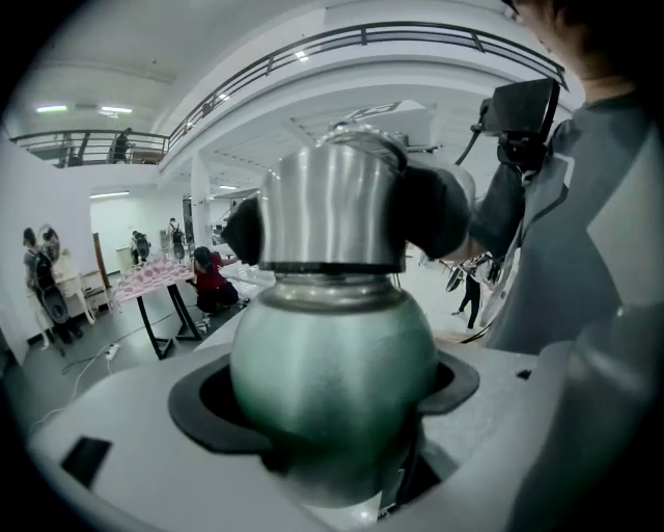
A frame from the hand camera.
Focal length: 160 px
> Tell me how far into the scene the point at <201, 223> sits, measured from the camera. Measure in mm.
I'd say 2219 millimetres.
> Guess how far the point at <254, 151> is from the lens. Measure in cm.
277.7 centimetres or so.
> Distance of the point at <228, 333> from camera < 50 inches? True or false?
True
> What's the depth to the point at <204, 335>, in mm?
Its depth is about 1390 millimetres.
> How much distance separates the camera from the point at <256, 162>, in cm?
355.7 centimetres from the camera.
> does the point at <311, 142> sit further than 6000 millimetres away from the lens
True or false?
False
